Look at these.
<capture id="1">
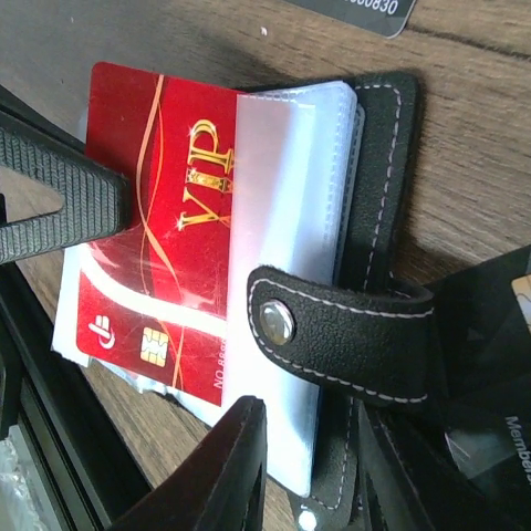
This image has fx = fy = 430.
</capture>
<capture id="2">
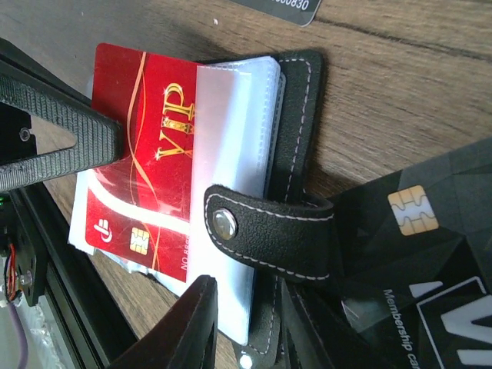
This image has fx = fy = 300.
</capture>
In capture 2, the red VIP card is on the left.
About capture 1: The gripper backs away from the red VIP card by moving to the right.
